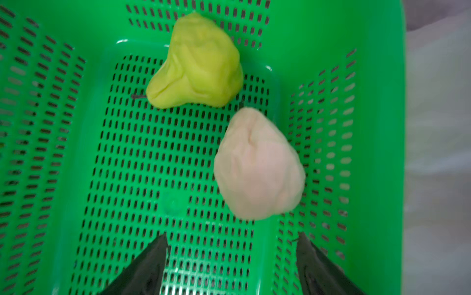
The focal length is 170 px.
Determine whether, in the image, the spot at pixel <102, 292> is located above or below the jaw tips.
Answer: Below.
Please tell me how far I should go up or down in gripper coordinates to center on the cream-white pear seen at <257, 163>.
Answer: Up: 2.7 cm.
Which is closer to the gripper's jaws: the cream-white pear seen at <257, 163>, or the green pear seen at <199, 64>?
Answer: The cream-white pear.
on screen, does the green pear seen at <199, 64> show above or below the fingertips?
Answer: Above.
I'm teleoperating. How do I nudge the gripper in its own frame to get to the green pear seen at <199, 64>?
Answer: Left: 2.5 cm / up: 8.5 cm / forward: 7.7 cm.
